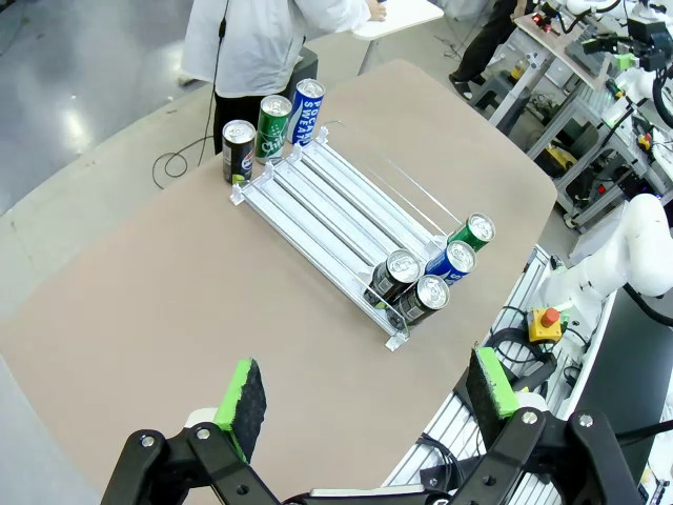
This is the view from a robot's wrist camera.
Which of the spot at (351, 129) and the spot at (324, 480) is at the greater distance from the camera?

the spot at (351, 129)

Along the viewing direction, how far away is the spot at (364, 165)?

29.8 in

Guess how far the spot at (400, 459) is from the lens.

20.7 in

What distance is the spot at (446, 40) from the camera at?

107.6 in

Which is farther away in this picture, the spot at (231, 464) or the spot at (263, 471)?

the spot at (263, 471)

